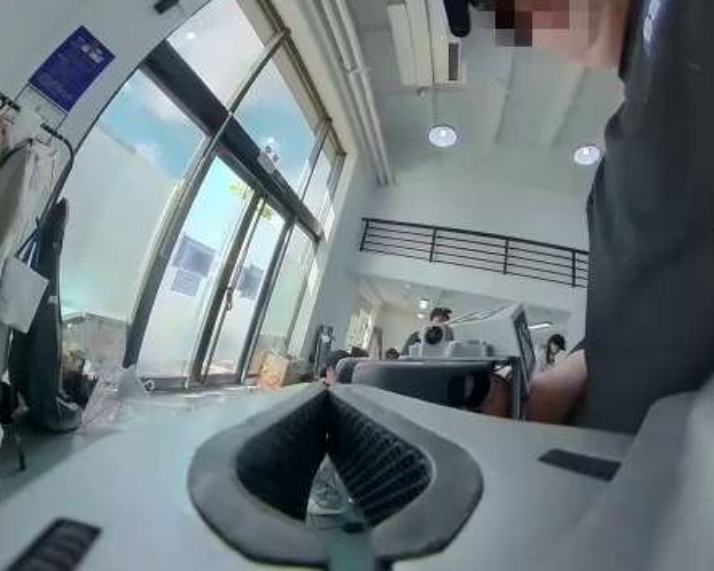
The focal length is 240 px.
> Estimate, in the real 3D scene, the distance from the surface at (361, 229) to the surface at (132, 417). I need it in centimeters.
Approx. 495.9 cm
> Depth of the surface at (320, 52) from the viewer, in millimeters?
Approx. 2560 mm
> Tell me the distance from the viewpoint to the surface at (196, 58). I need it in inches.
Approx. 54.1 in
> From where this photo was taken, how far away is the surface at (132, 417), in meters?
Approx. 1.211 m
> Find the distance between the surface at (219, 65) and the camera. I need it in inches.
Approx. 63.6 in
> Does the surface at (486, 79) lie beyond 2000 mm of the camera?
Yes
